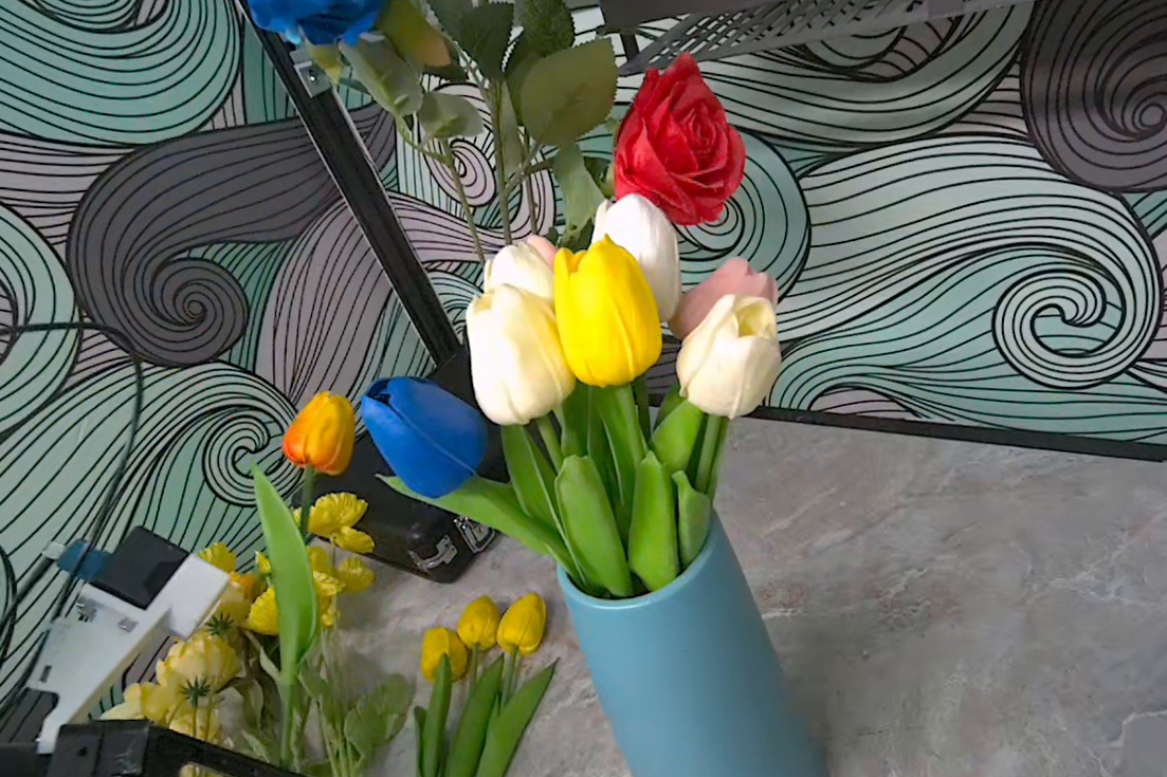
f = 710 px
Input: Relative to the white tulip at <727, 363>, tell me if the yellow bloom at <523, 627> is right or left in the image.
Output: left
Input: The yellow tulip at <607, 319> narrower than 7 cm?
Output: yes
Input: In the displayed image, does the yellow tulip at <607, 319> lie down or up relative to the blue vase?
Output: up
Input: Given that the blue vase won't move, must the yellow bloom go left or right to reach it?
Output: right
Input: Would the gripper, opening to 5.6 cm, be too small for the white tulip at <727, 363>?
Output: no
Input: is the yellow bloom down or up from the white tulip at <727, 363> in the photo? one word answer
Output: down
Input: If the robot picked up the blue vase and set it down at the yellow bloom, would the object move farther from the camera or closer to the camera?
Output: farther
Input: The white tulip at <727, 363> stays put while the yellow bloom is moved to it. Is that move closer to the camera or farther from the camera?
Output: closer
